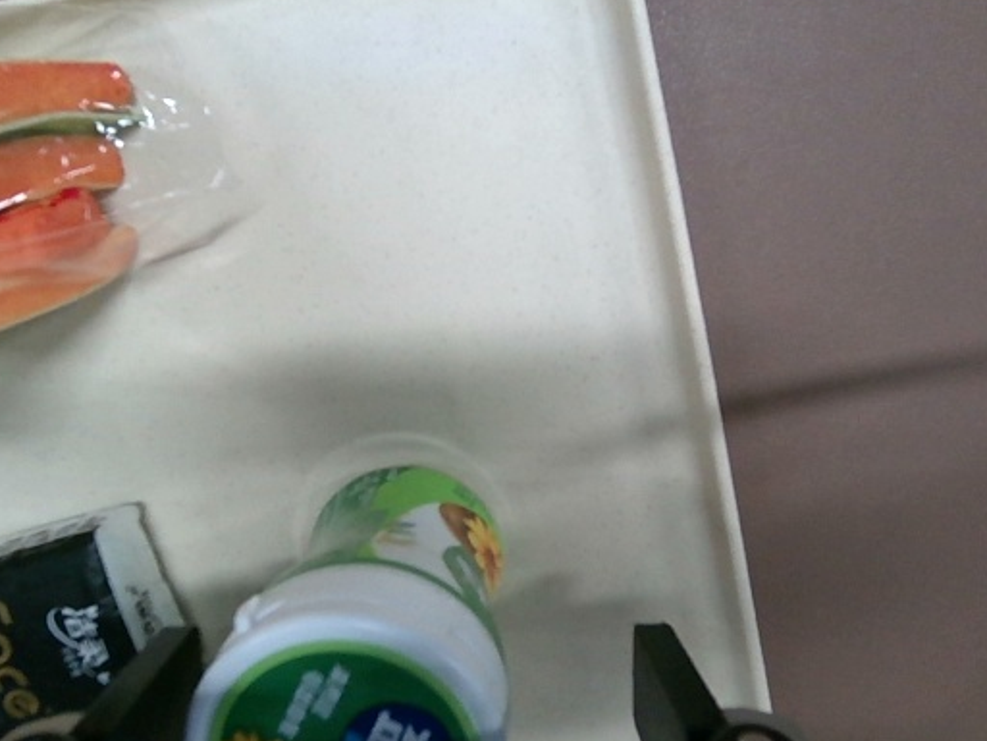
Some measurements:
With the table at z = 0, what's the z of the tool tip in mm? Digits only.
49
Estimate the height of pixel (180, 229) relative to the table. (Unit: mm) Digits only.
0
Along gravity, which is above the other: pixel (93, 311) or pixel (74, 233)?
pixel (74, 233)
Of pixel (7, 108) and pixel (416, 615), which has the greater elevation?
pixel (416, 615)
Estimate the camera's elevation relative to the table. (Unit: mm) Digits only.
190
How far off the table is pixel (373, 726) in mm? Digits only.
87
